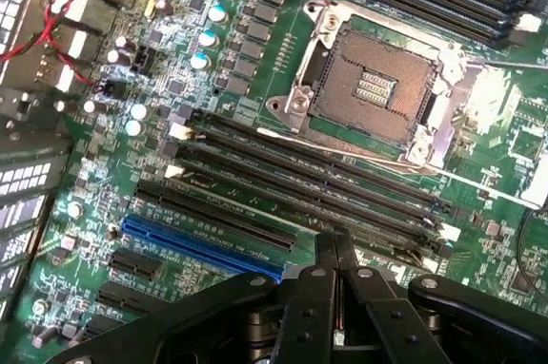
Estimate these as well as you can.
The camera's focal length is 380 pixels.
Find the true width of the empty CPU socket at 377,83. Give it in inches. 2.3in.
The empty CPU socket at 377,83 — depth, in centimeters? 20.4cm.
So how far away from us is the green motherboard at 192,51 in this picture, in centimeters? 20.2cm.
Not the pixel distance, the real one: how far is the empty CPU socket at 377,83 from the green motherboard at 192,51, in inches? 4.0in.
